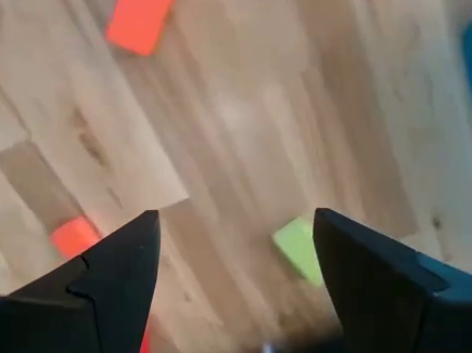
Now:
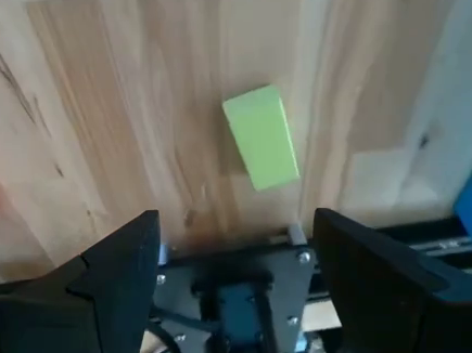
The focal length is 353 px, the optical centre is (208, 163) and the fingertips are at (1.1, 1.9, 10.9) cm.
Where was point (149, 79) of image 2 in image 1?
[225, 231]
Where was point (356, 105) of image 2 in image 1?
[363, 212]
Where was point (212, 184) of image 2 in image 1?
[286, 288]
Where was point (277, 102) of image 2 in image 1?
[303, 226]
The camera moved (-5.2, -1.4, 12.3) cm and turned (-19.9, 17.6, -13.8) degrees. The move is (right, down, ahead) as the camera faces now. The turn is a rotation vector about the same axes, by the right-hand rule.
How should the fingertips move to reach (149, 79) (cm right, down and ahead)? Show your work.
Same point in image 1: (225, 231)
Lens distortion: small
Without the rotation = (225, 231) rotated by (19.9, -17.6, 13.8) degrees = (112, 96)
Parallax in x = 112 - 149 = -37 px
Pixels from centre = 112 - 208 = -96 px
Depth = (focal length * move right - pixels from centre * move ahead) / parallax = (353 * (-5.2) - (-96) * 12.3) / (-37) = (-1835.6 - (-1180.8)) / (-37) = -654.8 / (-37) = 17.7 cm
Right of the camera = (x - centre x) * depth / focal length = (149 - 208) * 17.7 / 353 = -3.0 cm
Down from the camera = (y - centre y) * depth / focal length = (79 - 163) * 17.7 / 353 = -4.2 cm
Offset = (right, down, depth) - fingertips = (-3.0, -4.2, 17.7) - (1.1, 1.9, 10.9) = (-4.1, -6.1, 6.8) cm
Between the fingers? no
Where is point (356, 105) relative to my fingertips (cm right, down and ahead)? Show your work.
Same point in image 1: (363, 212)
Lens distortion: small
Without the rotation = (363, 212) rotated by (19.9, -17.6, 13.8) degrees = (245, 110)
Parallax in x = 245 - 356 = -111 px
Pixels from centre = 245 - 208 = 37 px
Depth = (focal length * move right - pixels from centre * move ahead) / parallax = (353 * (-5.2) - 37 * 12.3) / (-111) = (-1835.6 - 455.1) / (-111) = -2290.7 / (-111) = 20.6 cm
Right of the camera = (x - centre x) * depth / focal length = (356 - 208) * 20.6 / 353 = 8.6 cm
Down from the camera = (y - centre y) * depth / focal length = (105 - 163) * 20.6 / 353 = -3.4 cm
Offset = (right, down, depth) - fingertips = (8.6, -3.4, 20.6) - (1.1, 1.9, 10.9) = (7.5, -5.3, 9.7) cm
Between the fingers? no
